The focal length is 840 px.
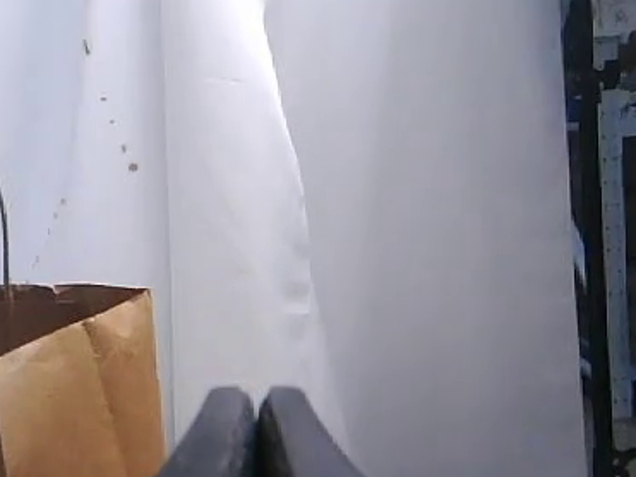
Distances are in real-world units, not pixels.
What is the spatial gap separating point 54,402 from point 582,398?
70.4 cm

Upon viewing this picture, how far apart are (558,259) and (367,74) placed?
10.74 inches

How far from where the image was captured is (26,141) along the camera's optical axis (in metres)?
0.78

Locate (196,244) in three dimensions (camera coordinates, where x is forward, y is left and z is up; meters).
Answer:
(0.779, 0.113, -0.005)

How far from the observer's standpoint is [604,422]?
3.018 ft

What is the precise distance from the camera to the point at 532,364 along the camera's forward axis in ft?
2.94

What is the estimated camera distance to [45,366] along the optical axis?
33.9cm

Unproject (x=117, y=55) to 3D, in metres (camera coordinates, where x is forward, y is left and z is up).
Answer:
(0.773, 0.185, 0.169)

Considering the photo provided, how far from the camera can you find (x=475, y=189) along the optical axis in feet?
2.85

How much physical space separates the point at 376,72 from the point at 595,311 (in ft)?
1.07

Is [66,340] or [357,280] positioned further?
[357,280]

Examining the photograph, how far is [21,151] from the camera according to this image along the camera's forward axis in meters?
0.77

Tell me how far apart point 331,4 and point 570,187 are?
1.003ft

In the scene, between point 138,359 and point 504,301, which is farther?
point 504,301

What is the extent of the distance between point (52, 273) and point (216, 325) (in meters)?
0.16

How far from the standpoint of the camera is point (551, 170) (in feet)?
2.89

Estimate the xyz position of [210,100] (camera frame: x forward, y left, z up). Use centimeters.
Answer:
(76.9, 9.9, 12.6)

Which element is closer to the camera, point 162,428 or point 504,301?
point 162,428

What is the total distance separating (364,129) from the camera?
32.94 inches

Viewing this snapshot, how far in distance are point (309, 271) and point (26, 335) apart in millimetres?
398

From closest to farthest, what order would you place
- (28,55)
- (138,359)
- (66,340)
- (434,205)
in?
(66,340) < (138,359) < (28,55) < (434,205)

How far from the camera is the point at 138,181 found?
790 millimetres

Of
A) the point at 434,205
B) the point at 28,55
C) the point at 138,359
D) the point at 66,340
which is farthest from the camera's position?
the point at 434,205
